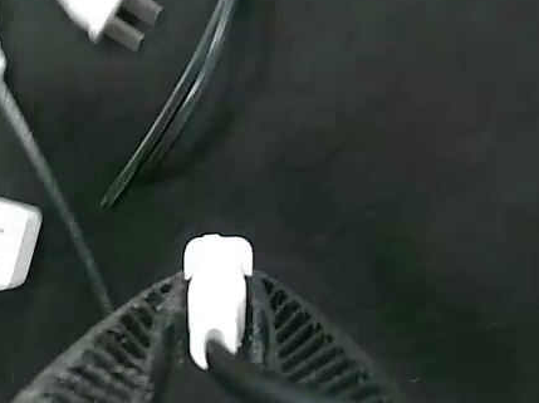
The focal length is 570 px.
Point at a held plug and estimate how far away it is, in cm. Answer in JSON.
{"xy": [214, 323], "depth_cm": 12.0}
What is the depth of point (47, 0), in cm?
21.7
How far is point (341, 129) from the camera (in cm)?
21.8
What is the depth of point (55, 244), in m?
0.22
